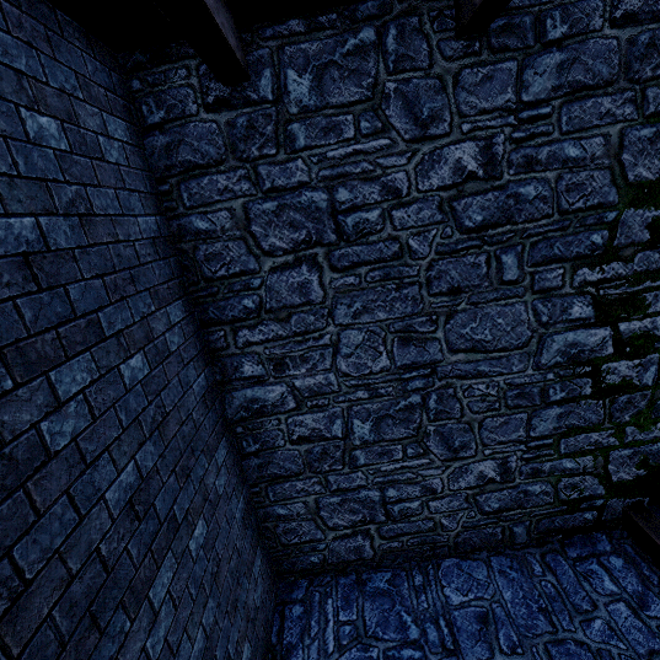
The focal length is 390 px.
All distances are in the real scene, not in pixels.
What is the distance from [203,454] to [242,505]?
3.65 ft

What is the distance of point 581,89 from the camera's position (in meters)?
3.52

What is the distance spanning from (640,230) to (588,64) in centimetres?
159

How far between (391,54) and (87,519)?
159 inches

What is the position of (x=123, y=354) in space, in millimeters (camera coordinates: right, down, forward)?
(-1377, 170, 2656)

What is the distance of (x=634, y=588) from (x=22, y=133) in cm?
660

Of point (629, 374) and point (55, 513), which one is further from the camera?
point (629, 374)

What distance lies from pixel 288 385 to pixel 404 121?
9.20 feet

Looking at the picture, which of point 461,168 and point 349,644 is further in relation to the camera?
point 349,644

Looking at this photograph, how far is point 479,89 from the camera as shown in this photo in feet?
11.6

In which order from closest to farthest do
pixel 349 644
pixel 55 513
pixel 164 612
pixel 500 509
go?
pixel 55 513
pixel 164 612
pixel 349 644
pixel 500 509

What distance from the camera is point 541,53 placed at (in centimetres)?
345

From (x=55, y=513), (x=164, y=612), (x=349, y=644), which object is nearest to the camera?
(x=55, y=513)

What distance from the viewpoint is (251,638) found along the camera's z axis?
12.5ft

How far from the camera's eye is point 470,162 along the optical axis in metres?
3.69

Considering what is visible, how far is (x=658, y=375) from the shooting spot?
4.26 meters

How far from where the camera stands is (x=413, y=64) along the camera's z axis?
3.48 metres

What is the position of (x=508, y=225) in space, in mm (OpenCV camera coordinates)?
(1735, -1006, 3835)

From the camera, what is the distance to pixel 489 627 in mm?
4019

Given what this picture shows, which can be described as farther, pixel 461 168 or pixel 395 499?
pixel 395 499

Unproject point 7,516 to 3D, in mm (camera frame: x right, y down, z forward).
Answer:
(-1323, 772, 1611)

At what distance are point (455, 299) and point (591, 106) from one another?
203cm

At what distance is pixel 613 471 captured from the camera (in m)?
4.60
